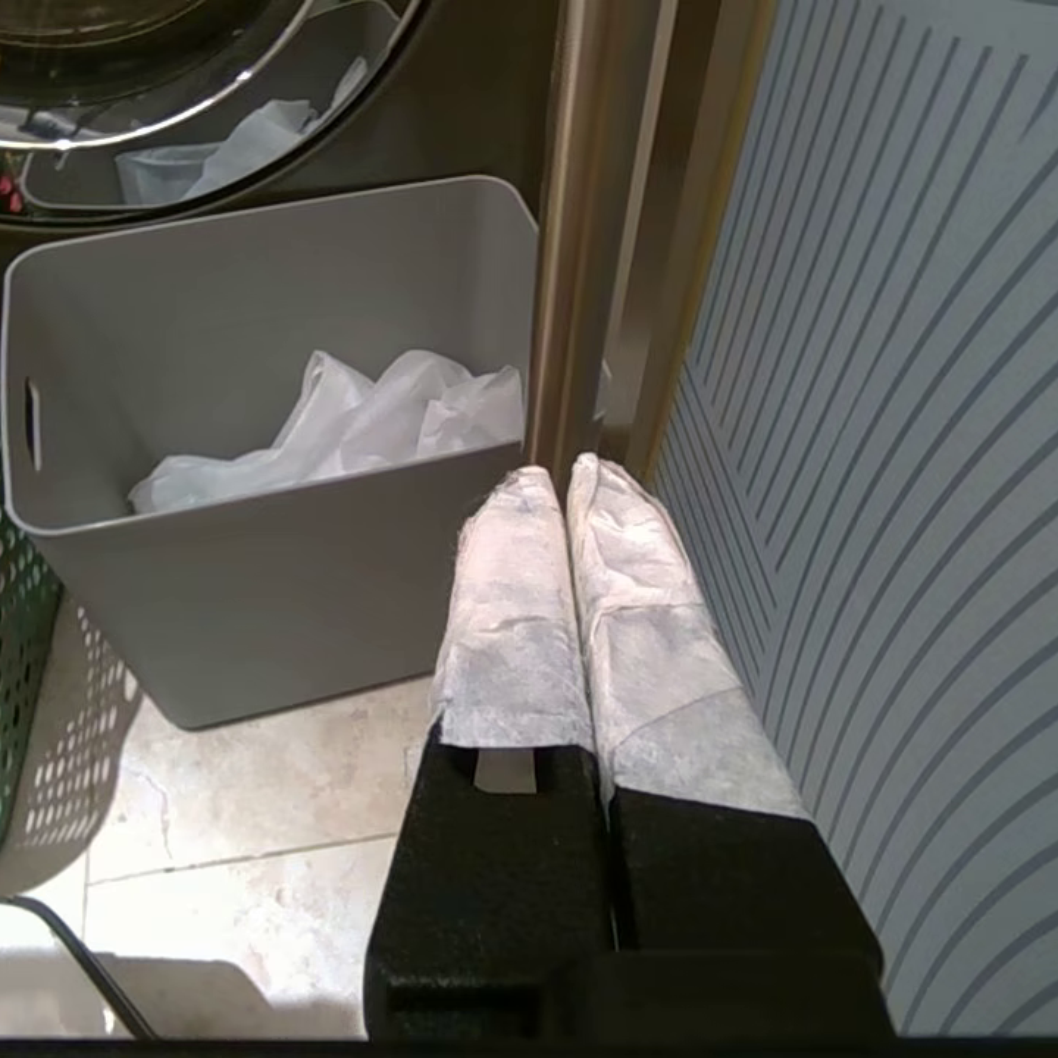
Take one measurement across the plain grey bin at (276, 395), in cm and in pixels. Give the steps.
Physical size ~ 37.0 cm
Edge pixels: (247, 212), (324, 697)
Size in the image = sqrt((324 - 247)**2 + (697 - 212)**2) = 491 px
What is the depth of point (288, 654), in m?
0.695
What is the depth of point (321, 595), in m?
0.639
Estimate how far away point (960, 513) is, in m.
0.226
